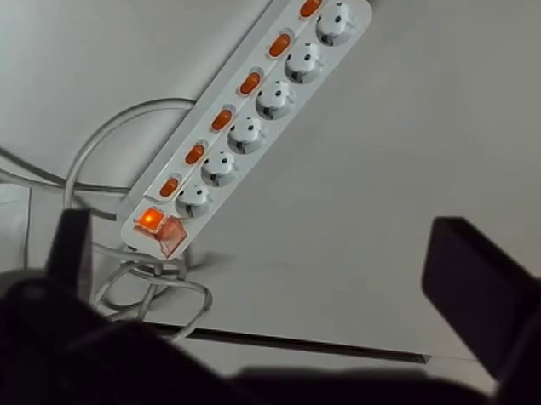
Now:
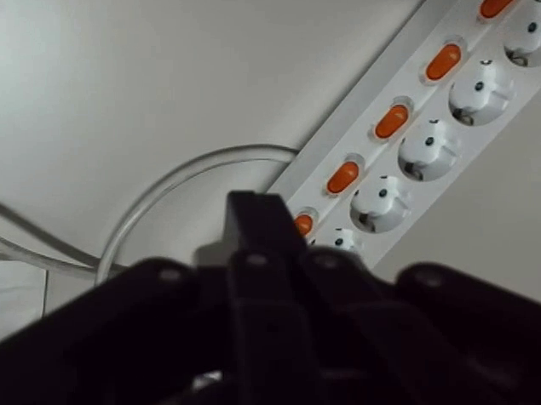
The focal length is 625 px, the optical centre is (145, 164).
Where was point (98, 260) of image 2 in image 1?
[65, 180]
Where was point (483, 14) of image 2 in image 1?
[302, 14]
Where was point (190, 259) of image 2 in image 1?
[127, 179]
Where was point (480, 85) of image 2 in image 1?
[307, 56]
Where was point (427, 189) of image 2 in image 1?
[277, 124]
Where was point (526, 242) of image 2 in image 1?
[353, 154]
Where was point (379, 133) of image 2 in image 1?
[243, 90]
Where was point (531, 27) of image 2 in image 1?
[337, 19]
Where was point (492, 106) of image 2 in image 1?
[315, 70]
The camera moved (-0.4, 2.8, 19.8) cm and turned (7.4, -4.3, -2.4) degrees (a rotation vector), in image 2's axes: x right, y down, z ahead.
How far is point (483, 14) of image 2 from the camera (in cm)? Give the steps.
Match in image 1: (302, 14)
Lens distortion: small
Without the rotation = (302, 14) rotated by (-7.4, 4.3, 2.4) degrees = (353, 103)
Disparity in x = 353 - 483 = -130 px
Pixels from centre = 353 - 145 = 208 px
Depth = (focal length * move right - pixels from centre * move ahead) / disparity = (625 * (-0.4) - 208 * 19.8) / (-130) = (-250 - 4118.4) / (-130) = -4368.4 / (-130) = 33.6 cm
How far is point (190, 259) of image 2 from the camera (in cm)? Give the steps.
Match in image 1: (127, 179)
Lens distortion: small
Without the rotation = (127, 179) rotated by (-7.4, 4.3, 2.4) degrees = (172, 261)
Disparity in x = 172 - 190 = -18 px
Pixels from centre = 172 - 145 = 27 px
Depth = (focal length * move right - pixels from centre * move ahead) / disparity = (625 * (-0.4) - 27 * 19.8) / (-18) = (-250 - 534.6) / (-18) = -784.6 / (-18) = 43.6 cm
